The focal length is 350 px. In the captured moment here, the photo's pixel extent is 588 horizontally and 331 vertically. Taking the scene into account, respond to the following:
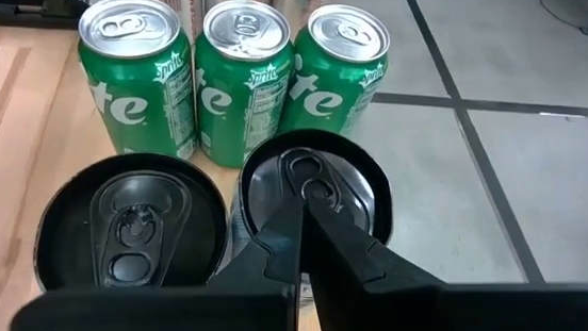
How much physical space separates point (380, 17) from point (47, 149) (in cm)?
208.2

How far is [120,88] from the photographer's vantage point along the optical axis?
189 mm

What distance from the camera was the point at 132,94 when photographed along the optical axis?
0.193 meters

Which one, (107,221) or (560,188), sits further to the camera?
(560,188)

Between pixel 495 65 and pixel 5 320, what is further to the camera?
pixel 495 65

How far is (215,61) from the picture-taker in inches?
7.75

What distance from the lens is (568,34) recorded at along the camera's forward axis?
7.757ft

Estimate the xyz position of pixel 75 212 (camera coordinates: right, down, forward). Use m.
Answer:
(-0.071, 0.015, 0.108)

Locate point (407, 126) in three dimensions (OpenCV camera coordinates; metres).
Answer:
(0.542, -0.191, 1.684)

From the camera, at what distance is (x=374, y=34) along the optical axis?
226mm

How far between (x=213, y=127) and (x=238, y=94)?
44 mm

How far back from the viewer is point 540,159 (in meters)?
1.733

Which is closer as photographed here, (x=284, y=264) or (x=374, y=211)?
(x=284, y=264)

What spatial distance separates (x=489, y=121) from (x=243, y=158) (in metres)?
1.864

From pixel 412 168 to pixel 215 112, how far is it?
145.5cm

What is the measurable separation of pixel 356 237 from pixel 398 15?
237.0cm

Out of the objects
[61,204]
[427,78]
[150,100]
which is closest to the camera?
[61,204]

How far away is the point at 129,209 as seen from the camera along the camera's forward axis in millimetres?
110

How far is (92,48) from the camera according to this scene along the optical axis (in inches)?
6.97

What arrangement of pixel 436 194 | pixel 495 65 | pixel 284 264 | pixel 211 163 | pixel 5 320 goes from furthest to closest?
pixel 495 65
pixel 436 194
pixel 5 320
pixel 211 163
pixel 284 264

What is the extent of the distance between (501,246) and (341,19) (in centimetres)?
152.8

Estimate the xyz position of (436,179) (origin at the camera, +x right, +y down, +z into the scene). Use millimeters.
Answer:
(624, 59, 1558)

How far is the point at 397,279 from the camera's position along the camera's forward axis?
0.199 ft
